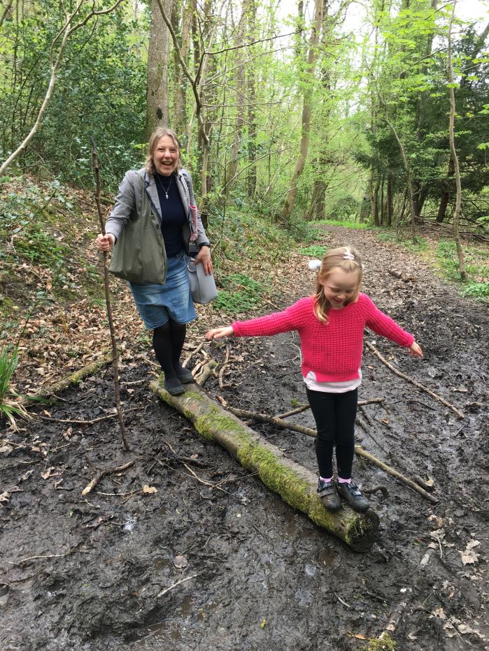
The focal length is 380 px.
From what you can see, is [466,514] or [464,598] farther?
[466,514]

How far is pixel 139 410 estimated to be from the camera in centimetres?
391

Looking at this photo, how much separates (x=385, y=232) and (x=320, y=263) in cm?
1727

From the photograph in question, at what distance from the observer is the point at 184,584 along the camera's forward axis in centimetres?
228

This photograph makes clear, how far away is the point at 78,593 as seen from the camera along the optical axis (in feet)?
7.15

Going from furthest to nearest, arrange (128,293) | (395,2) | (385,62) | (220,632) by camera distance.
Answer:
1. (395,2)
2. (385,62)
3. (128,293)
4. (220,632)

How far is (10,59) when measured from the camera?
7.45 m

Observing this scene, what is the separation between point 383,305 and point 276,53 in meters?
9.54

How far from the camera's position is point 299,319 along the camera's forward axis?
2.48m

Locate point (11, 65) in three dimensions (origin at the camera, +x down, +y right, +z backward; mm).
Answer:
(-5201, -4649, -7641)

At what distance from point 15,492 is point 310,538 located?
2193 mm

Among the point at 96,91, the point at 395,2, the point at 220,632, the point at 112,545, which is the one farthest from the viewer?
the point at 395,2

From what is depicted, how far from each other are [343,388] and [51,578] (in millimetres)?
2099

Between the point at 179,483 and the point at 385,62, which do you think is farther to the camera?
the point at 385,62

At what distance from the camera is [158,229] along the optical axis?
314 centimetres

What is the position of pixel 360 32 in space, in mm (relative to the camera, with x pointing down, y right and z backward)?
(-11822, 4678, -15422)

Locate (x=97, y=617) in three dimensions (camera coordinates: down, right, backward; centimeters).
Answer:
(157, -79, -206)

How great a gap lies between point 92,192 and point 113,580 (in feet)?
26.0

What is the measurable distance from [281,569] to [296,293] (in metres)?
6.77

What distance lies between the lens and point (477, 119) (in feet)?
43.4

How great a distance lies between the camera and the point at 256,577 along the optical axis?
2344mm

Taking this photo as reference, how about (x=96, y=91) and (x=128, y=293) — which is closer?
(x=128, y=293)

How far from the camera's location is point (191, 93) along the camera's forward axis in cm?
959
